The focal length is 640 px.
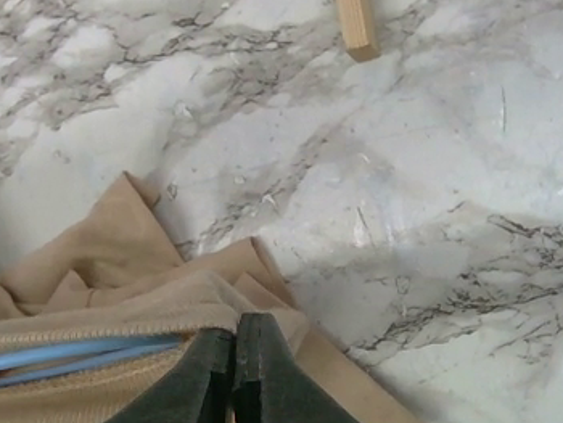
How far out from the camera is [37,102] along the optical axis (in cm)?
38.8

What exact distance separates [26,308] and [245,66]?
0.19 meters

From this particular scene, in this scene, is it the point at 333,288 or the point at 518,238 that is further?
the point at 333,288

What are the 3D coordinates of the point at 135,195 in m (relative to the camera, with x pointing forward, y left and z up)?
(0.349, 0.080, 0.009)

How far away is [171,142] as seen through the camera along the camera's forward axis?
13.97 inches

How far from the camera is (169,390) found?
3.71 inches

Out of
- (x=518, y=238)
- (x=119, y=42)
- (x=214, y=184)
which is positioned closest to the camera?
(x=518, y=238)

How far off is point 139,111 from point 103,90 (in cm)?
2.8

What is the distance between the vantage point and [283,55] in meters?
0.33

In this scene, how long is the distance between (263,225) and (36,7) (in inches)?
7.87

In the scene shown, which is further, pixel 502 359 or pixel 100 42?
pixel 100 42

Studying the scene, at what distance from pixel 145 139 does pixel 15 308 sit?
126 mm

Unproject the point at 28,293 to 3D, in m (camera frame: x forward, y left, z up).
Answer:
(0.372, 0.151, -0.049)

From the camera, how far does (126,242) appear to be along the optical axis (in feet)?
1.15

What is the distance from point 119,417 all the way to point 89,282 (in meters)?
0.29

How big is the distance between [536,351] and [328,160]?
0.440ft

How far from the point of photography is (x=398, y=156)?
0.31m

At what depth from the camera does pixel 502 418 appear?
0.29 meters

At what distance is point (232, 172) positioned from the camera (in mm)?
342

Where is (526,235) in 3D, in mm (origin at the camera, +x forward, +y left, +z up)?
(290, -112, -11)

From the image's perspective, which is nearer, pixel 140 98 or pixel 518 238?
pixel 518 238

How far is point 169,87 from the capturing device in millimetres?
356

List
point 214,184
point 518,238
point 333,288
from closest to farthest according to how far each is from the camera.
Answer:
point 518,238 → point 333,288 → point 214,184
